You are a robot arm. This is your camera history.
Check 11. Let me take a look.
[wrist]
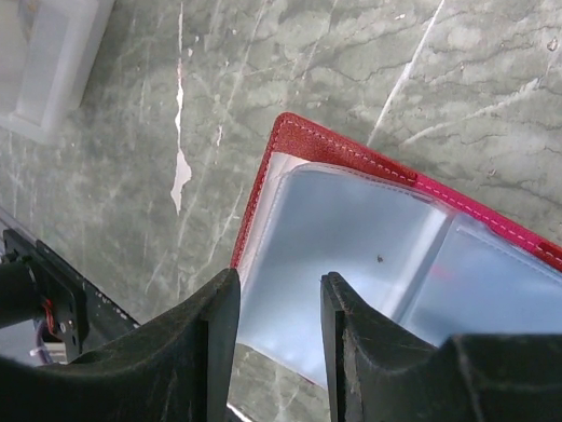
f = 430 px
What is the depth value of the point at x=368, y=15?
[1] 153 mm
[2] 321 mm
1
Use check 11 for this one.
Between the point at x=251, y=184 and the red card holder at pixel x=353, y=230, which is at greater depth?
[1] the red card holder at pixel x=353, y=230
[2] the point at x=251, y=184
2
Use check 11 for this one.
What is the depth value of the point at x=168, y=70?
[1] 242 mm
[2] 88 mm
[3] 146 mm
1
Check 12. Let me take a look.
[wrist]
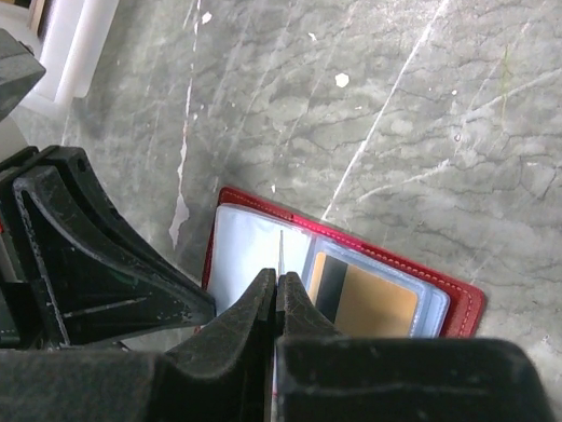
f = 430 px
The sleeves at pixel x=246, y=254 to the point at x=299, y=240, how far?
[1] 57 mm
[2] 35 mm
2
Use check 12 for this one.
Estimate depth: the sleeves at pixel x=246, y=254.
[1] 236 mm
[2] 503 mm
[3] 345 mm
1
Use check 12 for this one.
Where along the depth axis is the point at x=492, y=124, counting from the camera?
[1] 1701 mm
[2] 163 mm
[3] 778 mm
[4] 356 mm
2
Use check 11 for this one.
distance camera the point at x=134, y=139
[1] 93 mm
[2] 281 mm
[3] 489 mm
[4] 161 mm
2
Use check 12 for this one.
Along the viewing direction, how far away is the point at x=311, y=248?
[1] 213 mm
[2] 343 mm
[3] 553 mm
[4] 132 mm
1
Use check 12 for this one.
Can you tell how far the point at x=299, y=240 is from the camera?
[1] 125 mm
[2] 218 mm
2
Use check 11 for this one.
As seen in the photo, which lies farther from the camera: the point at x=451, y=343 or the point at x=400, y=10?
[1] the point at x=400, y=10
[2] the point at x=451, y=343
1
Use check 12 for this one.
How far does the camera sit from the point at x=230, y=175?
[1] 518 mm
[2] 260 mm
2
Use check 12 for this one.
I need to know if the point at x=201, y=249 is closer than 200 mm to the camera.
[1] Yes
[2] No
2
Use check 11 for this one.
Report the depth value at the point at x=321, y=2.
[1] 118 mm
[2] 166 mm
2
